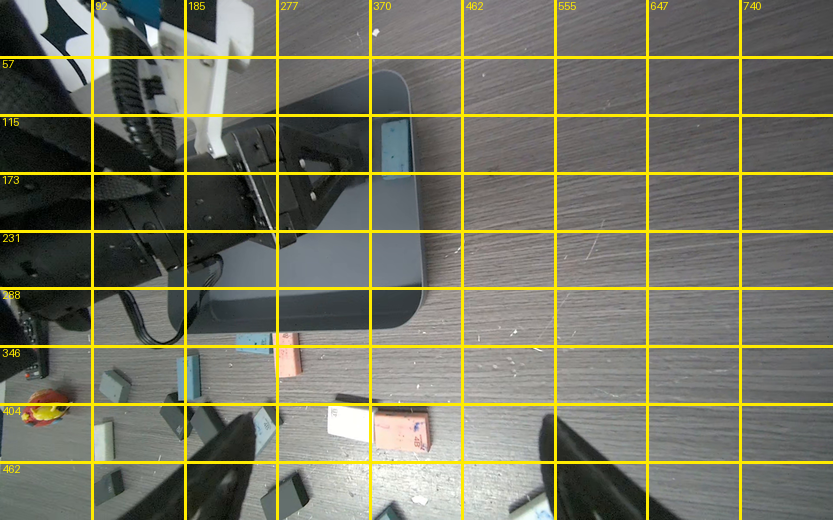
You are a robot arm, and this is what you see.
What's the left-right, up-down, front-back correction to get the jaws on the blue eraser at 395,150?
1.0 cm to the left, 5.5 cm up, 20.0 cm forward
